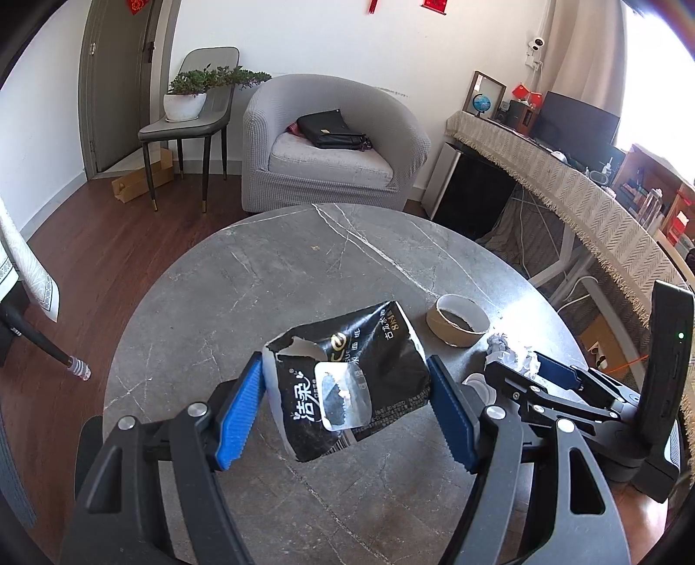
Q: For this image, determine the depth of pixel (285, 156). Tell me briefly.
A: In camera coordinates, pixel (285, 156) has a depth of 86.6 cm.
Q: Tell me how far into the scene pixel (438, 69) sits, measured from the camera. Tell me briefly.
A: The image puts pixel (438, 69) at a depth of 107.1 cm.
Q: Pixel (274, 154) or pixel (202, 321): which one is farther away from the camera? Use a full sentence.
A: Out of pixel (274, 154) and pixel (202, 321), the one further from the camera is pixel (274, 154).
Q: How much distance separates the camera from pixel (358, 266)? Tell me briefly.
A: Pixel (358, 266) sits 25.8 cm from the camera.
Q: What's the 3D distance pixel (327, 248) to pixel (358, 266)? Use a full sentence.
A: Pixel (358, 266) lies at a distance from pixel (327, 248) of about 3.6 cm.
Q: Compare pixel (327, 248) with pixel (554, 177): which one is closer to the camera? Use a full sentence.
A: Out of pixel (327, 248) and pixel (554, 177), closest to the camera is pixel (327, 248).
